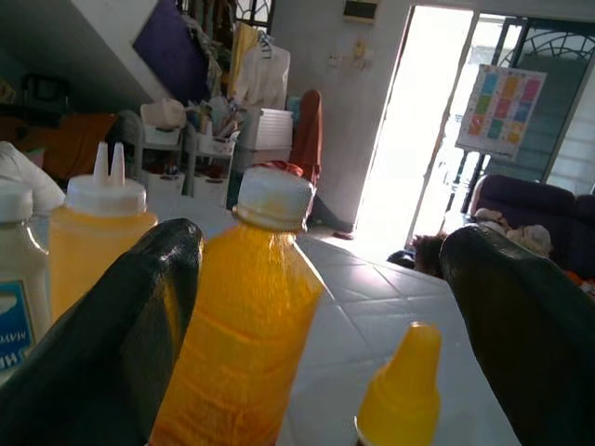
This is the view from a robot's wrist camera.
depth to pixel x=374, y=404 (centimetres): 15.0
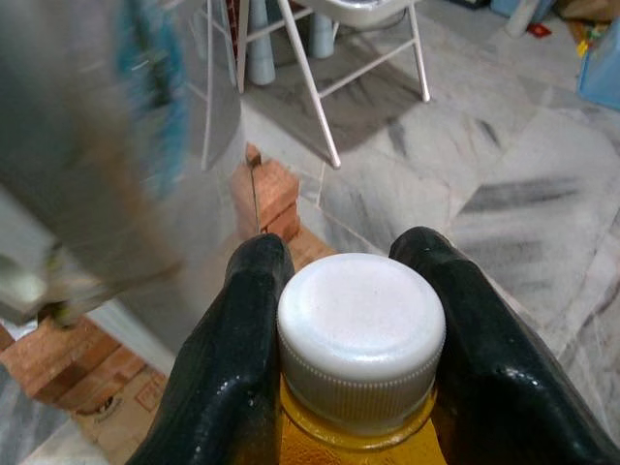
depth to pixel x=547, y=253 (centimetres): 96.6
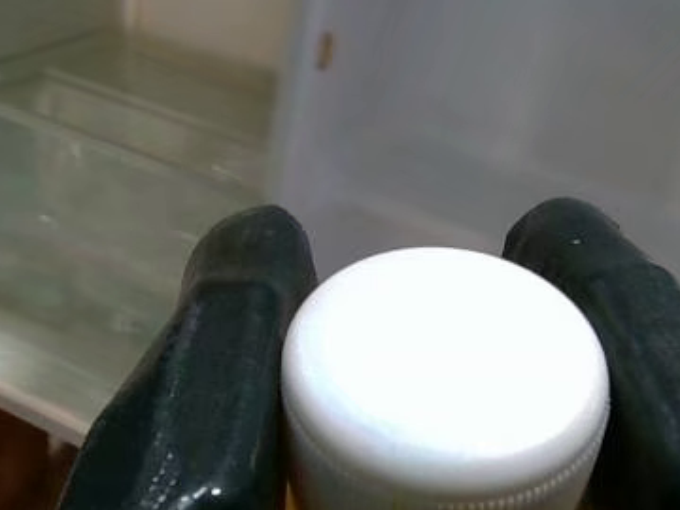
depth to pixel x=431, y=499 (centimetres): 5.9
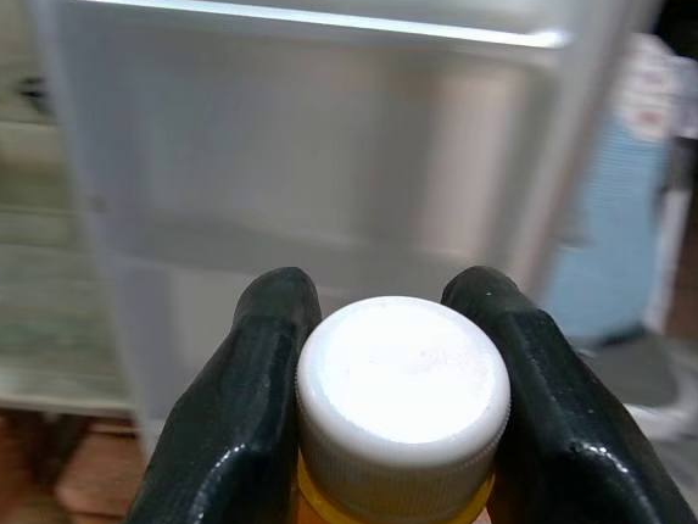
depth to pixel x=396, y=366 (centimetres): 6.6
